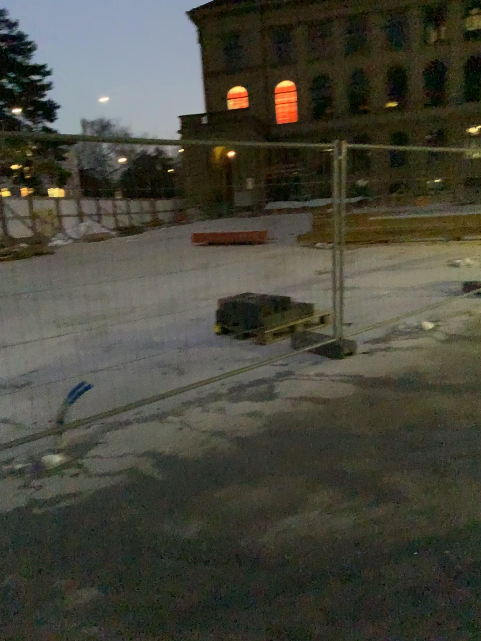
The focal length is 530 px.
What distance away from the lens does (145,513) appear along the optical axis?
2.65 meters

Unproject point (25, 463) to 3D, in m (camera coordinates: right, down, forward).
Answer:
(-1.29, 0.90, 3.18)

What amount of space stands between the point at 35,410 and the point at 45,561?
179cm

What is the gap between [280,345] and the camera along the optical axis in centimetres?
457

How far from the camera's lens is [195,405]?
3920 mm

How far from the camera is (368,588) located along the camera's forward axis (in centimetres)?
207

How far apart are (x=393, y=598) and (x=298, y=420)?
1659 millimetres

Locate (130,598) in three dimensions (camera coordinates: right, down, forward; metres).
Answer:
(-0.43, 1.12, 2.08)

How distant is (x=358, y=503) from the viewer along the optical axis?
264 cm

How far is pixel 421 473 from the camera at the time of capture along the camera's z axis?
289 centimetres

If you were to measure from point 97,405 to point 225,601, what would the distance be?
7.21 ft

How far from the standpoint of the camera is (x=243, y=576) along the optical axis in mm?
2172

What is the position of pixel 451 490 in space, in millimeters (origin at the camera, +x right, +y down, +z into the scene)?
(1082, 908, 2711)

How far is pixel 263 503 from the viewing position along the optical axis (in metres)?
2.67

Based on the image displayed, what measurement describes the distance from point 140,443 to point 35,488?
0.70 m

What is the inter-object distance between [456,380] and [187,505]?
2.54m

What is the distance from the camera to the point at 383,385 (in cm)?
421

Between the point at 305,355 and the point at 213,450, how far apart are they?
174cm
